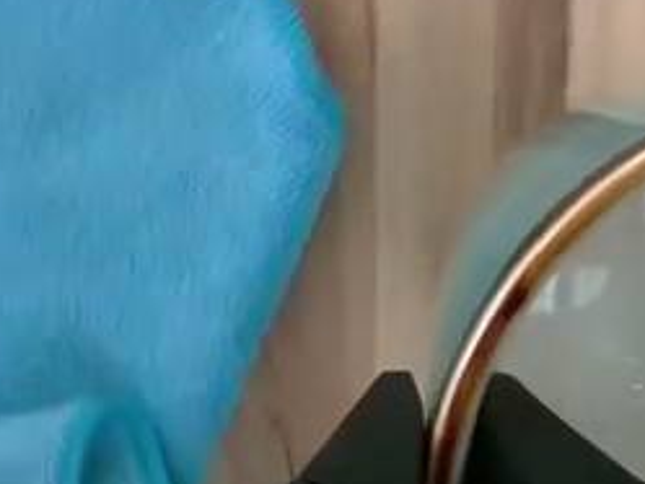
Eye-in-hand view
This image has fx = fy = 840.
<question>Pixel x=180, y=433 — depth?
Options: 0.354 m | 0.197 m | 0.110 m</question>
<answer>0.197 m</answer>
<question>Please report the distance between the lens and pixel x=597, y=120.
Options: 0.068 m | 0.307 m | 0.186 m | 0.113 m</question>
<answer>0.186 m</answer>
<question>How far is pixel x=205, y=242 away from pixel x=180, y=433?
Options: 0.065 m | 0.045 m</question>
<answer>0.045 m</answer>
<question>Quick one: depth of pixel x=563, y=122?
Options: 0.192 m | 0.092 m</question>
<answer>0.192 m</answer>
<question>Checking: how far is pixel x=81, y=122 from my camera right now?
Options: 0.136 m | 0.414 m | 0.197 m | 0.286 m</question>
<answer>0.197 m</answer>
